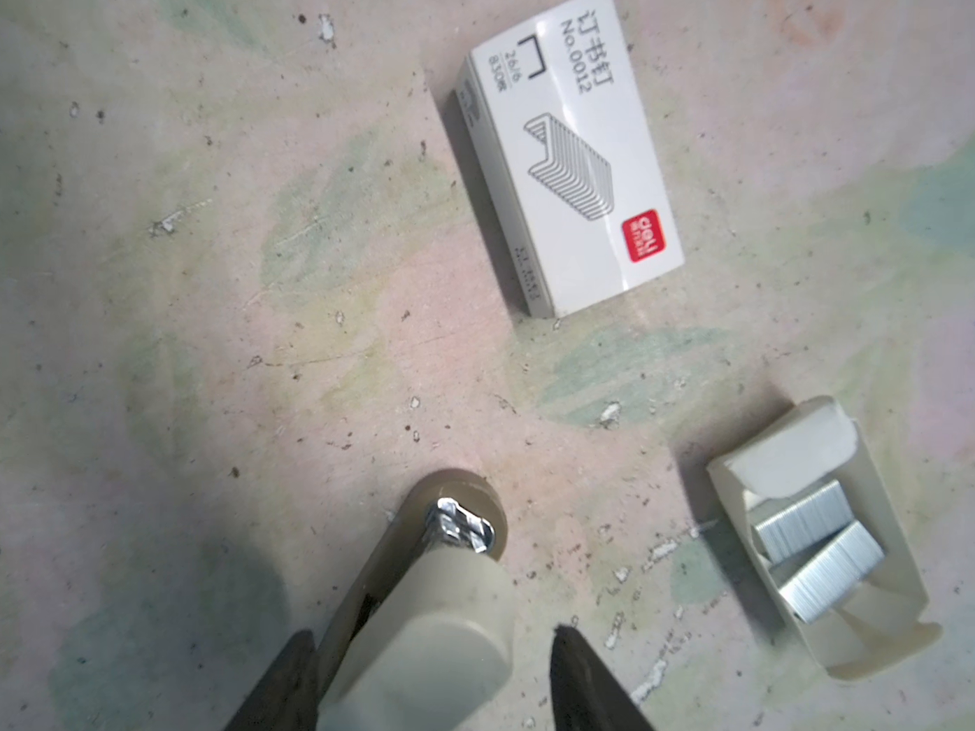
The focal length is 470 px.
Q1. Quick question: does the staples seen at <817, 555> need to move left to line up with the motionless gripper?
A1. Yep

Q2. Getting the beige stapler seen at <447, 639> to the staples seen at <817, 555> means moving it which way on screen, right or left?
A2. Right

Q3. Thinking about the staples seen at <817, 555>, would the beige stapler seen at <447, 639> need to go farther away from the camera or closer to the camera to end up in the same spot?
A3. Farther

